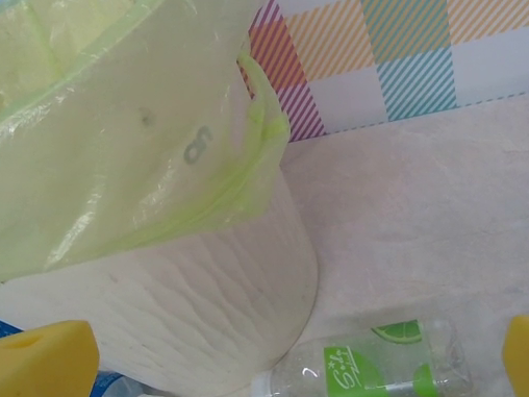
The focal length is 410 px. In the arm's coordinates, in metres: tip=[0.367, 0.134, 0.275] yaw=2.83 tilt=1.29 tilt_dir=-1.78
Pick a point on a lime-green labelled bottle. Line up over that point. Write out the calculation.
Lime-green labelled bottle: at (364, 382)
Spot straight below the gripper: below the image
Gap right in the image ≈ -0.022 m
Gap up in the image ≈ 0.065 m
Image right, in the arm's axes = (cos(yaw), sin(yaw)) = (cos(2.83), sin(2.83)) = (-0.952, 0.307)
Image up, in the arm's axes = (-sin(yaw), cos(yaw)) = (-0.307, -0.952)
Move = gap right * image right + gap up * image up = -0.022 * (-0.952, 0.307) + 0.065 * (-0.307, -0.952) = (0.001, -0.069) m
Target = tip + move = (0.367, 0.134) + (0.001, -0.069) = (0.368, 0.065) m
Distance to move = sqrt(0.001^2 + (-0.069)^2) = 0.069 m
Already lined up (within 0.02 m)? 0.069 >= 0.02, so no
